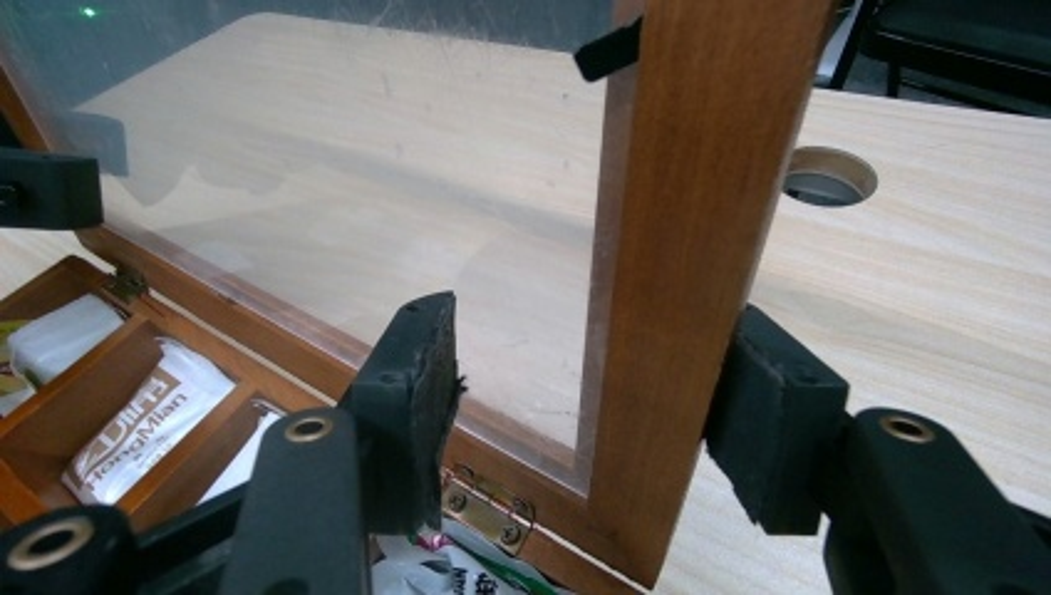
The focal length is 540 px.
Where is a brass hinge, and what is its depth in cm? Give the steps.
Position in the image: (479, 502)
Endpoints: (473, 527), (498, 484)
Size in the image = sqrt((498 - 473)^2 + (527 - 484)^2) = 50 px
True size ≈ 1.2 cm
Depth = focal length * true size / size in the image = 540 * 1.2 / 50 = 13.0 cm
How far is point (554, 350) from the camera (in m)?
0.09
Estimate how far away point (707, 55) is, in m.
0.05
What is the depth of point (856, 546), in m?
0.06
